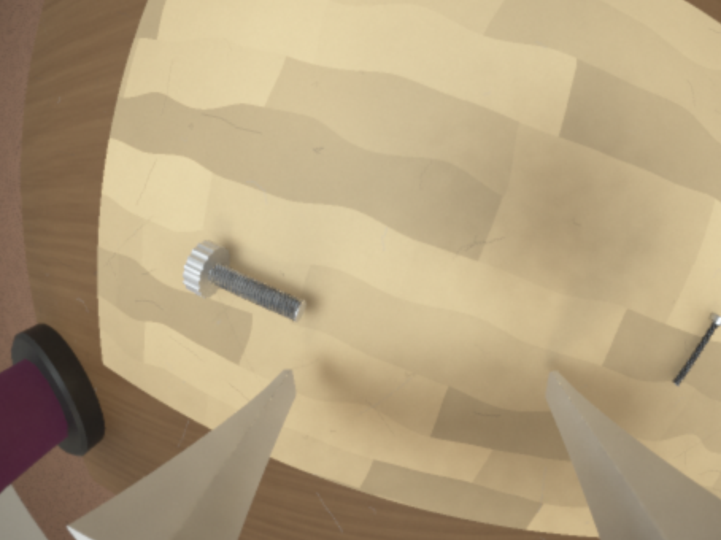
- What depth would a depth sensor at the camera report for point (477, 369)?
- 122 millimetres.
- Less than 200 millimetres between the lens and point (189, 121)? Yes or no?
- Yes.
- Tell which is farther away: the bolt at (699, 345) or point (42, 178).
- Point (42, 178).
